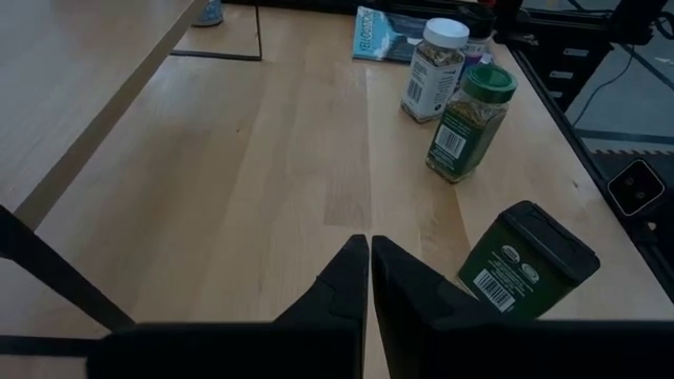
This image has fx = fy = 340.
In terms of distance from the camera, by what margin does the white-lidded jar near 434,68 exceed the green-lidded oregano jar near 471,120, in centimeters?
6.5 cm

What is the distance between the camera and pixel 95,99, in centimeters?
16.0 cm

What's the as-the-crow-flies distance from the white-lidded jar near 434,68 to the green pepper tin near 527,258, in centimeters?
22.9 cm

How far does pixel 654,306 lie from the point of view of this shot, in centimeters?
27.4 cm

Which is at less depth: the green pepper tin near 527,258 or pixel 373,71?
the green pepper tin near 527,258

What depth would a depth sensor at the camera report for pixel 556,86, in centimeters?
68.9 cm

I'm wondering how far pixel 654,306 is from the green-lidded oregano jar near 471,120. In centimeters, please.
21.1 cm

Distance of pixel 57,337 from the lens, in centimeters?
22.3 cm

